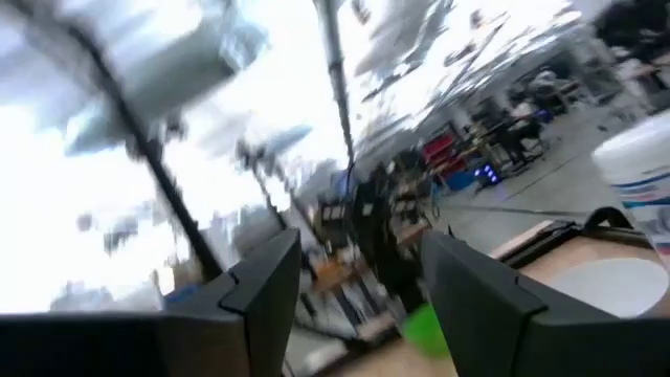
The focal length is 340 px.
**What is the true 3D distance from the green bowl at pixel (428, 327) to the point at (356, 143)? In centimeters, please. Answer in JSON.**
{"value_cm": 412.2}

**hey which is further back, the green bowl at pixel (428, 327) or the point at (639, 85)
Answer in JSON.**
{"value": "point at (639, 85)"}

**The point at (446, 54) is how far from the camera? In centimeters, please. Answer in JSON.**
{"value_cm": 423.6}

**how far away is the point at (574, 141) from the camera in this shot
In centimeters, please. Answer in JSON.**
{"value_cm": 459.6}

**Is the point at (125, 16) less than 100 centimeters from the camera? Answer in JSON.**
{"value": false}

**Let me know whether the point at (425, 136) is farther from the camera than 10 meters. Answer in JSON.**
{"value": false}

